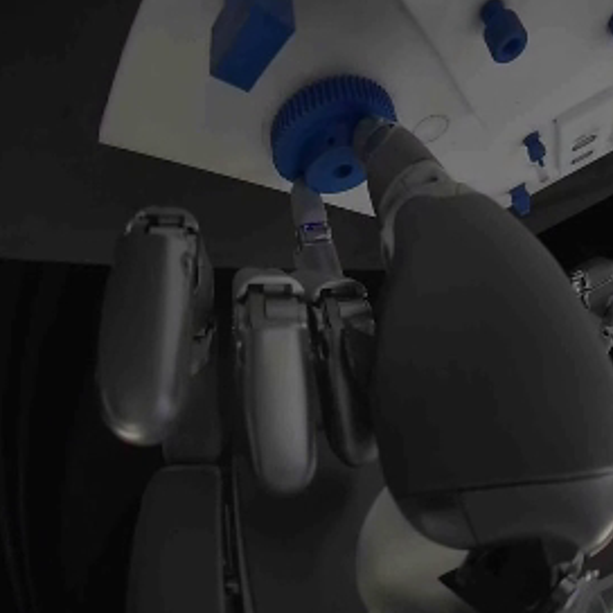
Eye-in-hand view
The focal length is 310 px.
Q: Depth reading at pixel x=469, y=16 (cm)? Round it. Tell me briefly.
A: Roughly 7 cm.
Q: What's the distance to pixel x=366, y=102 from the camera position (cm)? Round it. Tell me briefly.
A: 11 cm or so.
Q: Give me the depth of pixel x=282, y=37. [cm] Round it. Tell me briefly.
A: Close to 6 cm.
